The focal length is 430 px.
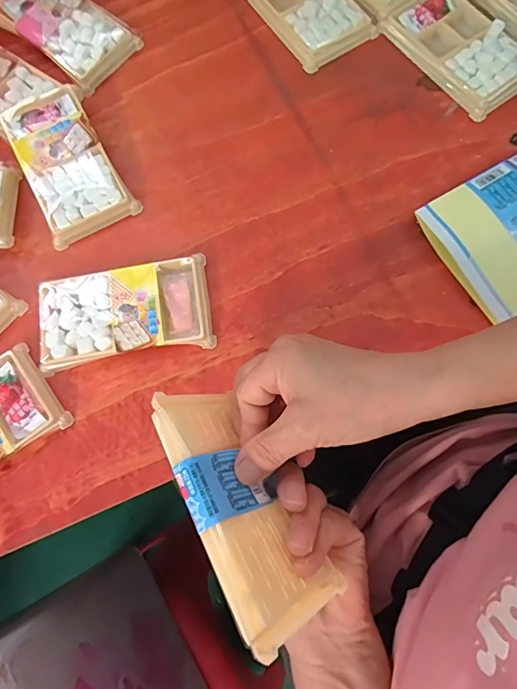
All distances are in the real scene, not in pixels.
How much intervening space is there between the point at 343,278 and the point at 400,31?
0.245 m

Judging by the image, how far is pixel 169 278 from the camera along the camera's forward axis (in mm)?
340

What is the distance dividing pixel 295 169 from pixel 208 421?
9.22 inches

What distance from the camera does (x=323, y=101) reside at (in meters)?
0.383

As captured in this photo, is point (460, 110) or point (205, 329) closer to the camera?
point (205, 329)

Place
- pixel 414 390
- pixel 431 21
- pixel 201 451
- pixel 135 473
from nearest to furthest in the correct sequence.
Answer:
pixel 414 390 → pixel 201 451 → pixel 135 473 → pixel 431 21

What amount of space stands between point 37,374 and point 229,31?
36.4 centimetres

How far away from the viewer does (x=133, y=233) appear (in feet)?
1.193

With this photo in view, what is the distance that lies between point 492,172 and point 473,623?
1.055 feet

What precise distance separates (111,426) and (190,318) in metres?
0.102

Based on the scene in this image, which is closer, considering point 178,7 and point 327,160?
point 327,160

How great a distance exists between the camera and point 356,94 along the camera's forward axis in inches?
15.15

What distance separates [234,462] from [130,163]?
281mm

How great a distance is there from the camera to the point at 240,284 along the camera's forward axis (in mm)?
349

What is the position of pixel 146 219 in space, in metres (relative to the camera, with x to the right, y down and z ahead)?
(-0.097, -0.108, 0.366)

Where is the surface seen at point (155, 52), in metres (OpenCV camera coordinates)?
(-0.100, -0.283, 0.408)

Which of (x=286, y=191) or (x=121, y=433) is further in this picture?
(x=286, y=191)

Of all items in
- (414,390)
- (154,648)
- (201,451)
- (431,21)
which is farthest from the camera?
(154,648)

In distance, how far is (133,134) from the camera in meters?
0.387

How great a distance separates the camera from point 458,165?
363mm

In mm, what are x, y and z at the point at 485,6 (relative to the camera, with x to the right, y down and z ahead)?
(208, -309, 385)

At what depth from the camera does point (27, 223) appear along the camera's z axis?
36.7 centimetres

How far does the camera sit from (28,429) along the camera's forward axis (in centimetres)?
32.2
